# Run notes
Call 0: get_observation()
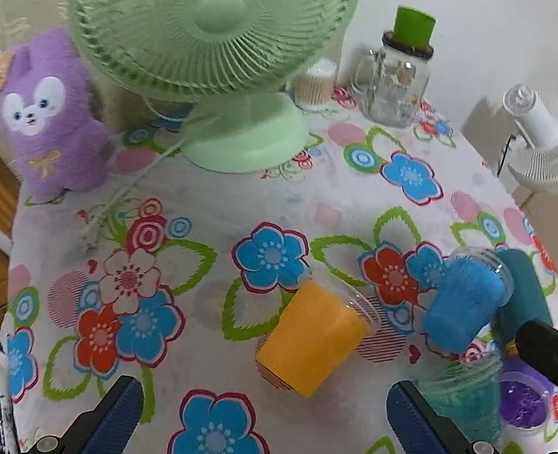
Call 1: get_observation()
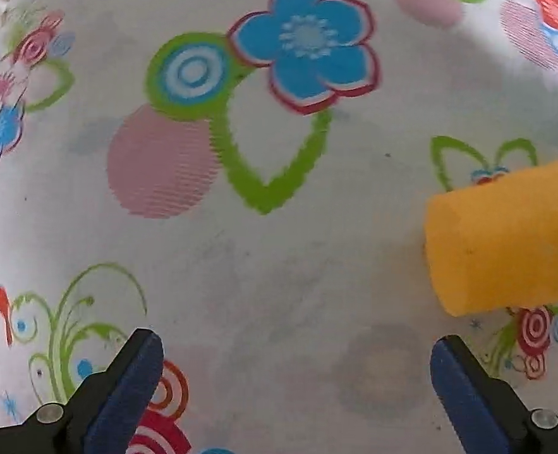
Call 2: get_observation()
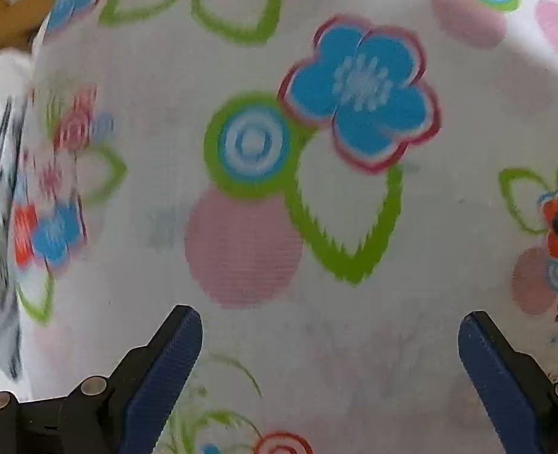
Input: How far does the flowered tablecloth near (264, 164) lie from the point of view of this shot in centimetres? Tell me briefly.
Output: Looks like 18.4 cm.
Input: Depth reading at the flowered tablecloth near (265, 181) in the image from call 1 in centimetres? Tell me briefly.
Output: Approximately 18.4 cm.
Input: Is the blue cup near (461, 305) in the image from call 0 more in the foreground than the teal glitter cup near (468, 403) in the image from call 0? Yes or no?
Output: no
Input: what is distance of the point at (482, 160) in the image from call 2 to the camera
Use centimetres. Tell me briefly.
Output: Close to 17.5 cm.
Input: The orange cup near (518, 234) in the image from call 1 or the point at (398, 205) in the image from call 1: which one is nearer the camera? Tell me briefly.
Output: Closer: the orange cup near (518, 234) in the image from call 1
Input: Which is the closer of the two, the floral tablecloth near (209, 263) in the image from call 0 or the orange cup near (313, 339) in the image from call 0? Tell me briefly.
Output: The orange cup is the nearer one.
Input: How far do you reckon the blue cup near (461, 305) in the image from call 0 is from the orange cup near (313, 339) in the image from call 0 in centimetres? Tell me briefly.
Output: The distance is about 13.7 cm.
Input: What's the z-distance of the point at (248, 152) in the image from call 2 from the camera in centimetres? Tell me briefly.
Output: I'd say 18.5 cm.
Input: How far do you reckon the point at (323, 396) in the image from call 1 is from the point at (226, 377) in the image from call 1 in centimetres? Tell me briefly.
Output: Around 4.5 cm, point to point.
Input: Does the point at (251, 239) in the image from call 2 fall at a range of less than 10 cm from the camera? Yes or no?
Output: no
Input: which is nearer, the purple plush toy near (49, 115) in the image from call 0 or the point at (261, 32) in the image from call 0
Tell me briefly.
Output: Closer: the point at (261, 32) in the image from call 0
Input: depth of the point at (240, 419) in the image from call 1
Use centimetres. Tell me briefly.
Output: Depth: 16.1 cm.
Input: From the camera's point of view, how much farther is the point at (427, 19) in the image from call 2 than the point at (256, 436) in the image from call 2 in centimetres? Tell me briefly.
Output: That's about 2.6 cm.
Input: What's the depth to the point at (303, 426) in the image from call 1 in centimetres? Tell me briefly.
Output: Maybe 16.2 cm.
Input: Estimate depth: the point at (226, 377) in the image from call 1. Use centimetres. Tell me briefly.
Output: 16.4 cm from the camera.
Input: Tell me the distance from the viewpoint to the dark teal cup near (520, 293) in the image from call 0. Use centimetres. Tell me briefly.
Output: About 24.6 cm.
